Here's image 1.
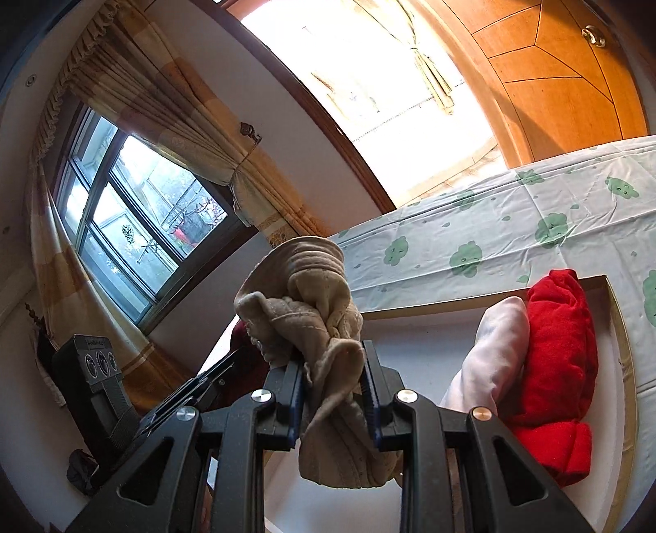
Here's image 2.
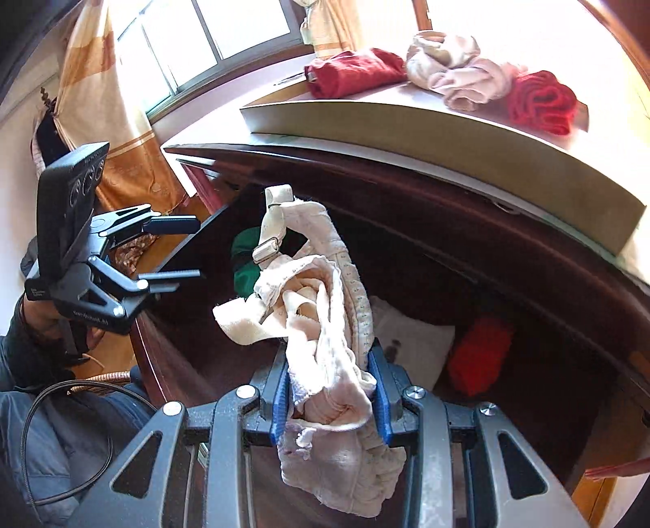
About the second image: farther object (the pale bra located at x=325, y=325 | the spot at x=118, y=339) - The spot at x=118, y=339
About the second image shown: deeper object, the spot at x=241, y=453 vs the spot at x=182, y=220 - The spot at x=182, y=220
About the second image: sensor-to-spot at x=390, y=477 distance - 8 cm
